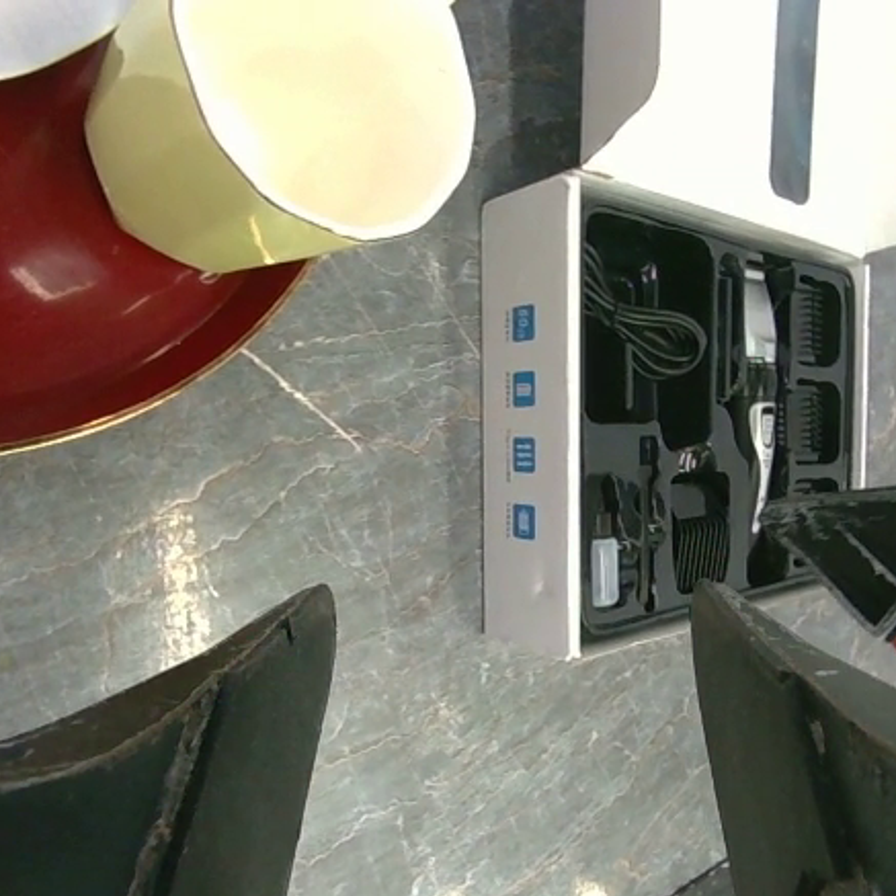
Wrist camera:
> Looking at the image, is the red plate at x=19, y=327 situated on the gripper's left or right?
The answer is left.
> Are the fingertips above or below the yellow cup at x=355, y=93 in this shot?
The fingertips appear below the yellow cup at x=355, y=93 in the shot.
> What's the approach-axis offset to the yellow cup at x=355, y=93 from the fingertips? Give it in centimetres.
Roughly 14.0cm ahead of the tips.
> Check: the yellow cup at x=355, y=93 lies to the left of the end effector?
Yes.
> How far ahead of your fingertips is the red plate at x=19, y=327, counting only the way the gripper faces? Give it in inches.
4.7in ahead.
